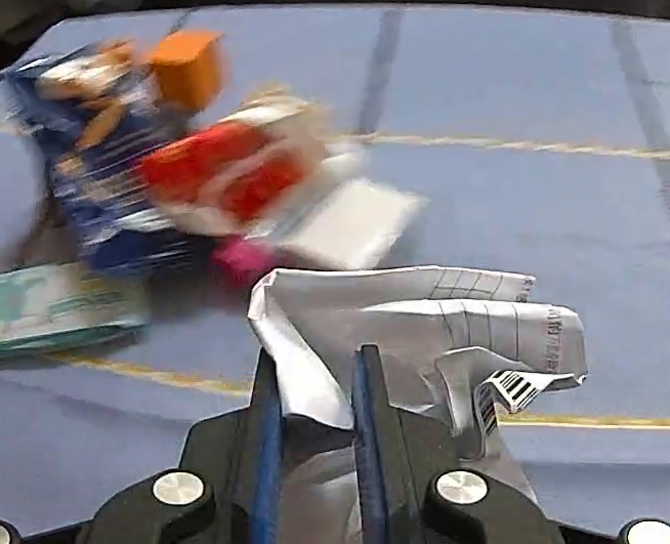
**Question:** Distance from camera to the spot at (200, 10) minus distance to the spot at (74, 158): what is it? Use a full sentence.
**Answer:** The distance from the camera to the spot at (200, 10) minus the distance to the spot at (74, 158) comes out to 18.9 cm.

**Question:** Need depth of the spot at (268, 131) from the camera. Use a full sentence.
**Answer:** The distance between the lens and the spot at (268, 131) is 26.3 cm.

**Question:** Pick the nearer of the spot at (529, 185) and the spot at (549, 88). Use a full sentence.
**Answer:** Between the spot at (529, 185) and the spot at (549, 88), the one closer to the camera is the spot at (529, 185).

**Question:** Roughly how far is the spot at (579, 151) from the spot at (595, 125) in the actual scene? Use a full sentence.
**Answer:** The actual distance between the spot at (579, 151) and the spot at (595, 125) is close to 2.8 cm.

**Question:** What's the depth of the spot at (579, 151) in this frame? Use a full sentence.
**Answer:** In camera coordinates, the spot at (579, 151) has a depth of 31.3 cm.

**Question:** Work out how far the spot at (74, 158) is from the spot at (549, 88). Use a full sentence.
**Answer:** Measured in 3D, the distance from the spot at (74, 158) to the spot at (549, 88) is 27.1 cm.

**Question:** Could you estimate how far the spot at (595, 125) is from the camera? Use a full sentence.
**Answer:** Seen from the camera, the spot at (595, 125) lies at a depth of 32.6 cm.

